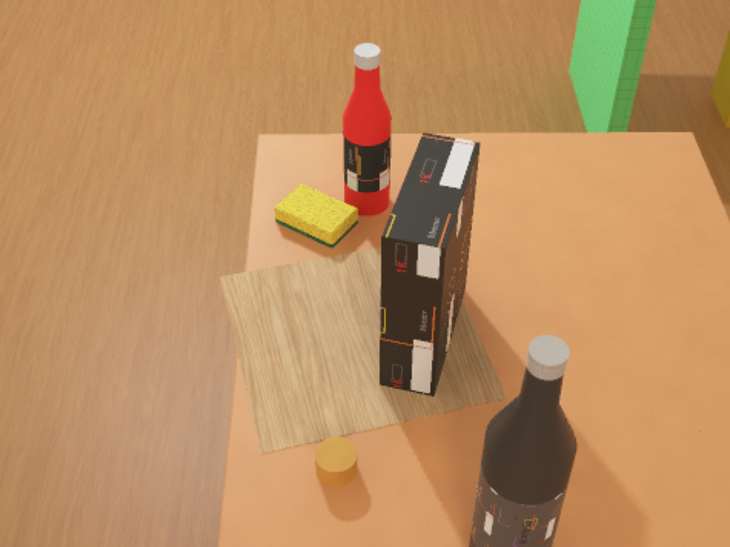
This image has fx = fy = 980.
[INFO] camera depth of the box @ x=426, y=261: 3 ft
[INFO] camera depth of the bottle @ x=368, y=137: 4 ft
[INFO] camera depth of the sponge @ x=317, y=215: 4 ft
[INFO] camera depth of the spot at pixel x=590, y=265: 4 ft
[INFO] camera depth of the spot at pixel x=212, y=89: 9 ft
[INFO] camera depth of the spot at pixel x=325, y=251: 4 ft
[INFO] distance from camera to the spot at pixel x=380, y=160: 4 ft
